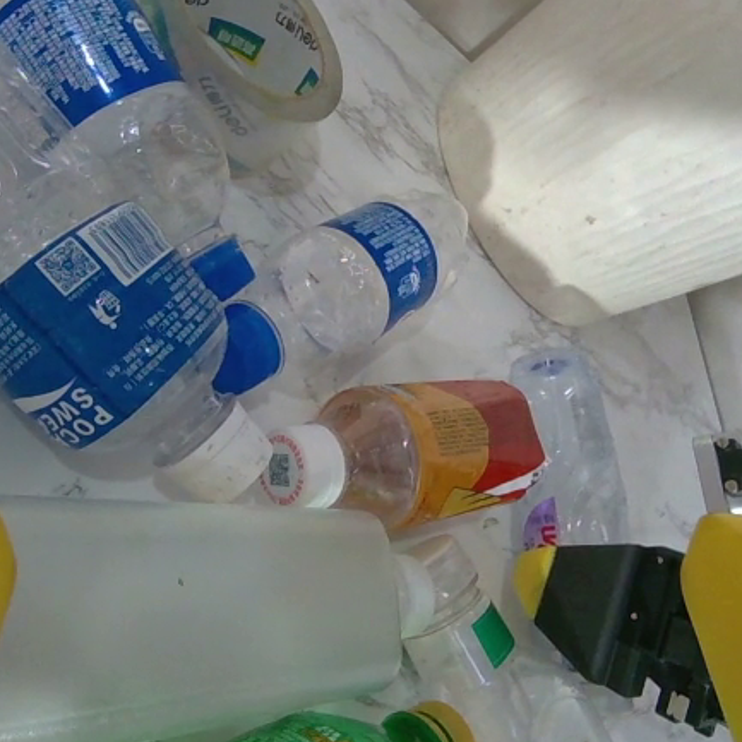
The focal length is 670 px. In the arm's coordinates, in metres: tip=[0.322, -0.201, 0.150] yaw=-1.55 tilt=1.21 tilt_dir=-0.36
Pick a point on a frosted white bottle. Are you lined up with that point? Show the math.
Frosted white bottle: at (172, 614)
Where the gripper would land, going straight down: (87, 605)
Gap right in the picture ≈ 0.021 m
Gap up in the picture ≈ 0.001 m
Picture right, in the arm's axes = (cos(yaw), sin(yaw)) = (cos(-1.55), sin(-1.55)) = (0.021, -1.000)
Picture up, in the arm's axes = (-sin(yaw), cos(yaw)) = (1.000, 0.021)
Move = gap right * picture right + gap up * picture up = 0.021 * (0.021, -1.000) + 0.001 * (1.000, 0.021) = (0.001, -0.021) m
Goal = tip + move = (0.322, -0.201) + (0.001, -0.021) = (0.323, -0.222) m
Length of the move = sqrt(0.001^2 + (-0.021)^2) = 0.021 m
Lined up (within 0.02 m)? 0.021 >= 0.02, so no
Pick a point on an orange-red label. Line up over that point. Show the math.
Orange-red label: at (454, 442)
Where the gripper would land, going straight down: (87, 605)
Gap right in the picture ≈ 0.132 m
Gap up in the picture ≈ 0.074 m
Picture right, in the arm's axes = (cos(yaw), sin(yaw)) = (cos(-1.55), sin(-1.55)) = (0.021, -1.000)
Picture up, in the arm's axes = (-sin(yaw), cos(yaw)) = (1.000, 0.021)
Move = gap right * picture right + gap up * picture up = 0.132 * (0.021, -1.000) + 0.074 * (1.000, 0.021) = (0.077, -0.130) m
Goal = tip + move = (0.322, -0.201) + (0.077, -0.130) = (0.399, -0.331) m
Length of the move = sqrt(0.077^2 + (-0.130)^2) = 0.151 m
Lined up before the move (within 0.02 m)? 0.151 >= 0.02, so no
